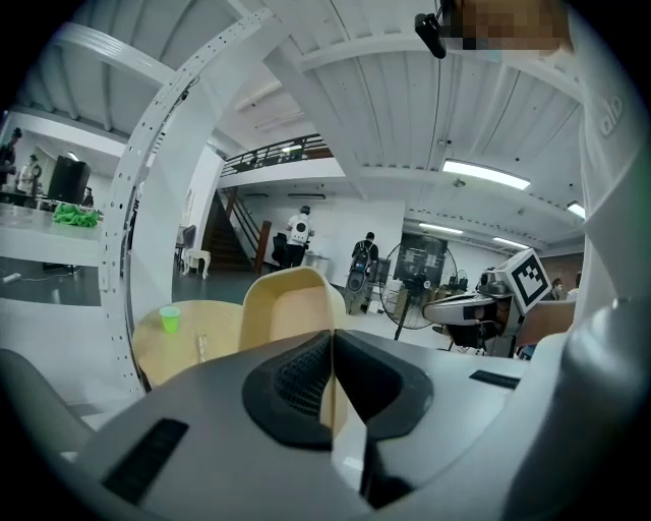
What distance separates the surface at 341,199 from the camera? Use meters.
=> Around 4.26 m
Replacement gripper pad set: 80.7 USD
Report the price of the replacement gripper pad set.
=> The replacement gripper pad set costs 80.7 USD.
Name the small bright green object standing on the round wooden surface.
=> a green cup
Quick one: the surface at 318,259 nearer the lens than the surface at 287,201?
=> Yes
closer to camera: the surface at 461,310 or the surface at 257,278?
=> The surface at 461,310
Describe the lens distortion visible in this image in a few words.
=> strong wide-angle fisheye distortion
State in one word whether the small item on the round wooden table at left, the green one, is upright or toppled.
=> Upright
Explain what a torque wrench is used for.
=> A torque wrench is used to tighten bolts or nuts to a specific torque.
Camera distance of the table at 198,341? Use meters.
=> Around 0.42 m
